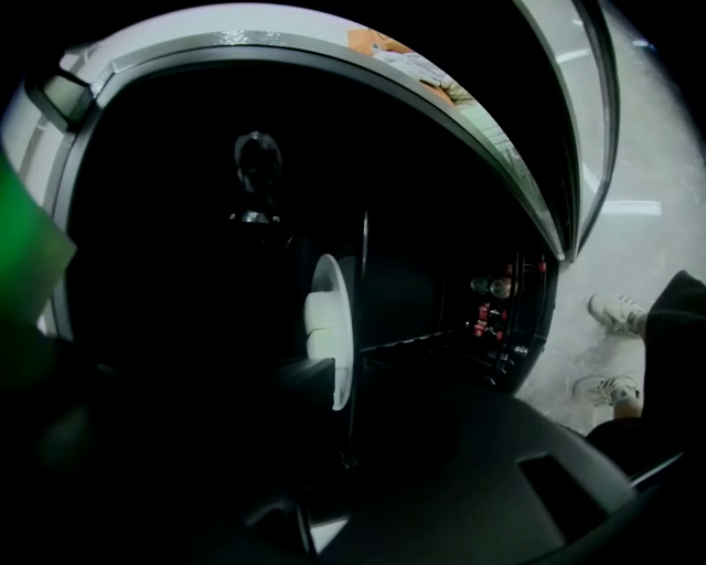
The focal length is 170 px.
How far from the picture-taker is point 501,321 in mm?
375

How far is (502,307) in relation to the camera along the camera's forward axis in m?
0.373
